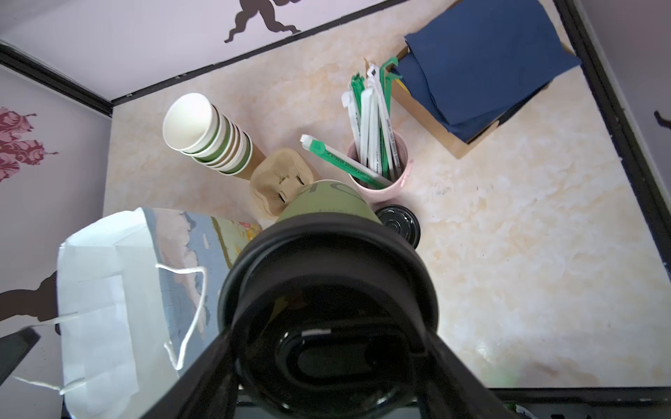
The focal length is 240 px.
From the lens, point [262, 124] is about 55.9 centimetres away.
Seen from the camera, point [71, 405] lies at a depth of 23.3 centimetres.
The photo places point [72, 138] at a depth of 65.9 centimetres.
